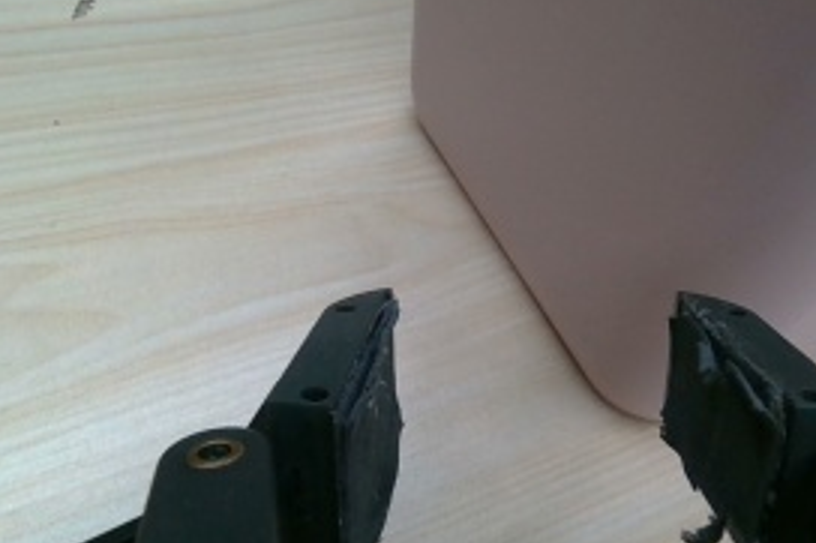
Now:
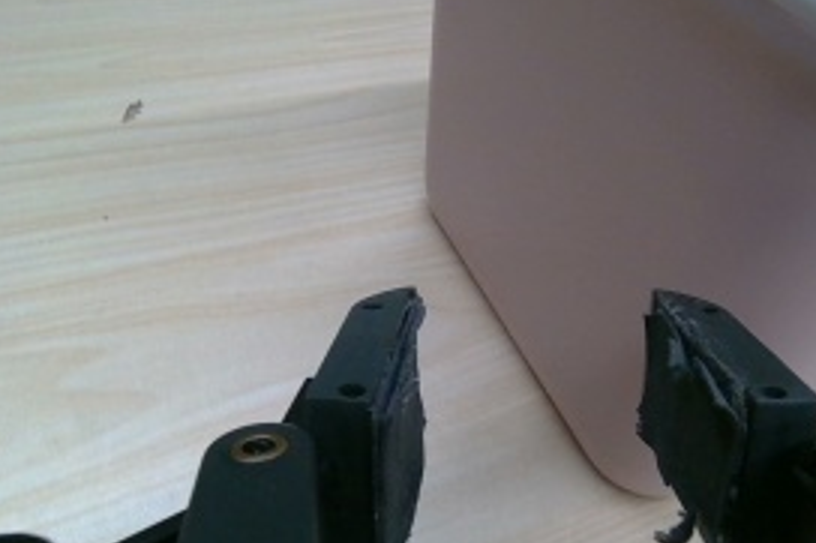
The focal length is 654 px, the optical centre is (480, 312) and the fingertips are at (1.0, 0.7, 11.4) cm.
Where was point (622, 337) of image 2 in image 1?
[627, 271]
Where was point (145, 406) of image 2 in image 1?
[106, 326]
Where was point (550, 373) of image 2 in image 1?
[548, 294]
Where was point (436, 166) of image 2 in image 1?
[422, 75]
